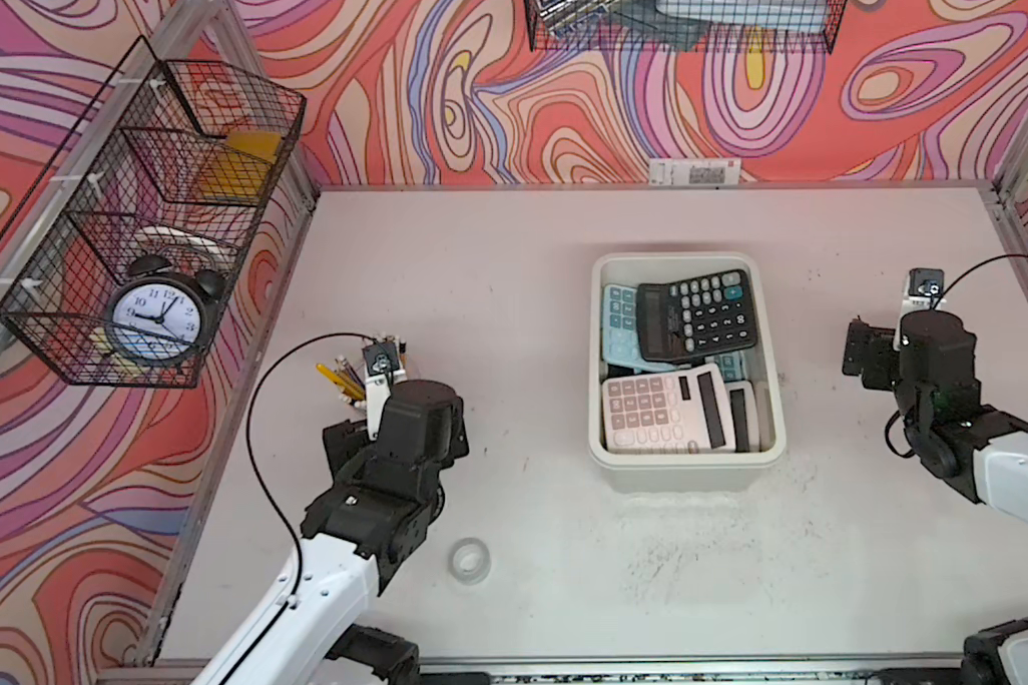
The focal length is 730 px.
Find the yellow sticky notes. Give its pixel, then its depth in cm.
(239, 169), 79.9 cm
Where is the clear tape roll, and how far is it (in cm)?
(468, 558), 84.9 cm
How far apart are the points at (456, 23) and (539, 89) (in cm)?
15.6
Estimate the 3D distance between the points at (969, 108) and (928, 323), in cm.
60.3
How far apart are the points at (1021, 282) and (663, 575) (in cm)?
70.5
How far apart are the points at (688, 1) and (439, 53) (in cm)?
43.6
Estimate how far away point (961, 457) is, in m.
0.639
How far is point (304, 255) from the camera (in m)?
1.156
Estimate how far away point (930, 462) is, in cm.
66.5
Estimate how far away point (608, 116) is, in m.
1.163
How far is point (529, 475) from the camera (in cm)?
91.7
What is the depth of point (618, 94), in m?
1.138
